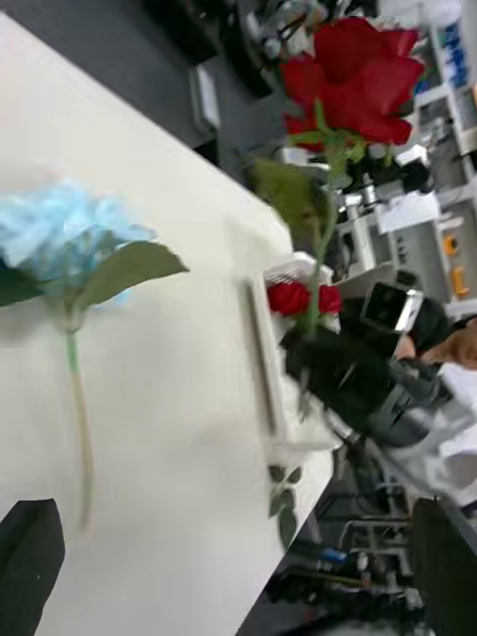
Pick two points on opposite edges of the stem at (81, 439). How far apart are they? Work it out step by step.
True span: about 17.5 cm
Edge pixels: (74, 331), (88, 524)
Span in the image = sqrt((88 - 74)^2 + (524 - 331)^2) = 194 px
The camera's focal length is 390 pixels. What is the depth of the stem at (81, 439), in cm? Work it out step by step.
Distance from the camera = focal length * true span / span in the image = 390 * 17.5 / 194 = 35.2 cm
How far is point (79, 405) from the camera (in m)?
0.363
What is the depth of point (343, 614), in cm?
99.5
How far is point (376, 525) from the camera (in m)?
3.757
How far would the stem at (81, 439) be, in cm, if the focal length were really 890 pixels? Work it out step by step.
Distance from the camera = focal length * true span / span in the image = 890 * 17.5 / 194 = 80.3 cm
